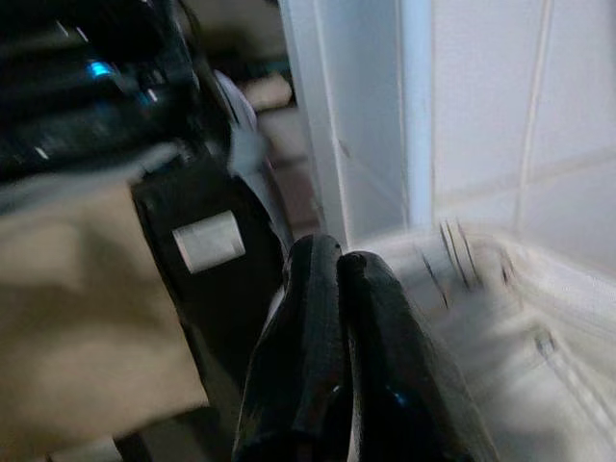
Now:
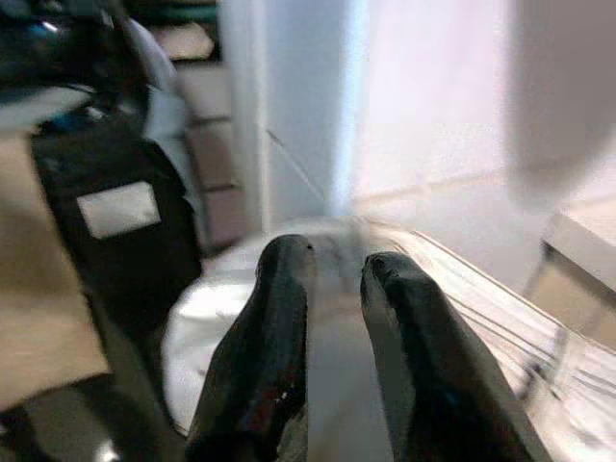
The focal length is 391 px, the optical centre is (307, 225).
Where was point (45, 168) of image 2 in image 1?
[144, 210]
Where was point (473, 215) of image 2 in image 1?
[591, 205]
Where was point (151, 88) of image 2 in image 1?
[233, 126]
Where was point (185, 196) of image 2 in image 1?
[269, 226]
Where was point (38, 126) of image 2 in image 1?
[138, 173]
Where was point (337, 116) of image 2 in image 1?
[407, 106]
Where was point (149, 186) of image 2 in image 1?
[233, 215]
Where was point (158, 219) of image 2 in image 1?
[244, 250]
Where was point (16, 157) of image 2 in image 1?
[122, 202]
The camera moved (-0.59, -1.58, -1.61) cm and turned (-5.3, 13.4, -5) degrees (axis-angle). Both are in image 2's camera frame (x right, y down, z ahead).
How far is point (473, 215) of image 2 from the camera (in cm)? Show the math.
Same point in image 1: (591, 205)
Lens distortion: small
Without the rotation = (591, 205) rotated by (5.3, -13.4, 5) degrees = (473, 191)
Parallax in y = 191 − 215 = -24 px
Pixels from centre = 191 − 225 = -34 px
Depth = (focal length × move down − pixels from centre × move ahead) / parallax = (391 × (-1.58) − (-34) × (-1.61)) / (-24) = (-617.78 − 54.74) / (-24) = -672.52 / (-24) = 28.0 cm
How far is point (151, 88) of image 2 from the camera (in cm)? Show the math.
Same point in image 1: (233, 126)
Lens distortion: small
Without the rotation = (233, 126) rotated by (5.3, -13.4, 5) degrees = (140, 66)
Parallax in y = 66 − 88 = -22 px
Pixels from centre = 66 − 225 = -159 px
Depth = (focal length × move down − pixels from centre × move ahead) / parallax = (391 × (-1.58) − (-159) × (-1.61)) / (-22) = (-617.78 − 255.99) / (-22) = -873.77 / (-22) = 39.7 cm
